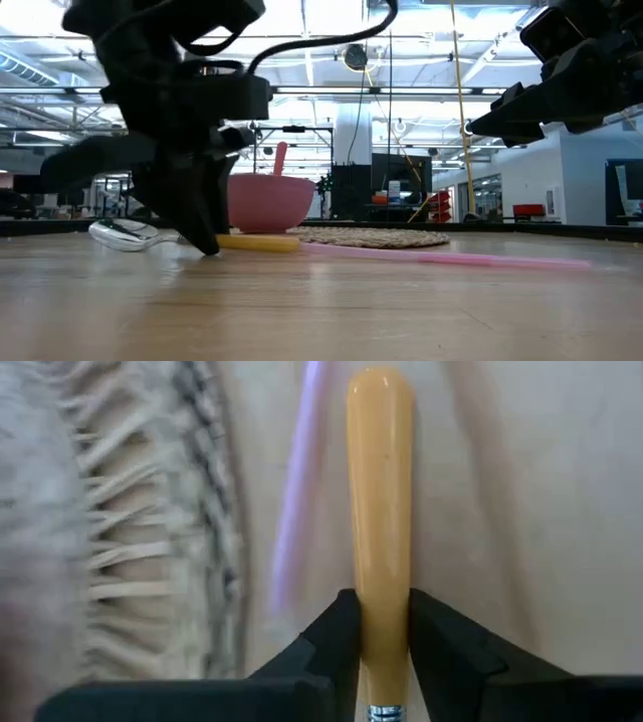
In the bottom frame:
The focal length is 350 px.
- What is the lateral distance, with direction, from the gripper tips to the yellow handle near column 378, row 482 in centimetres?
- Left 0.3 centimetres
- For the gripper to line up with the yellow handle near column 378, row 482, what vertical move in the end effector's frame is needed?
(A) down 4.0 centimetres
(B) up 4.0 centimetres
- (B)
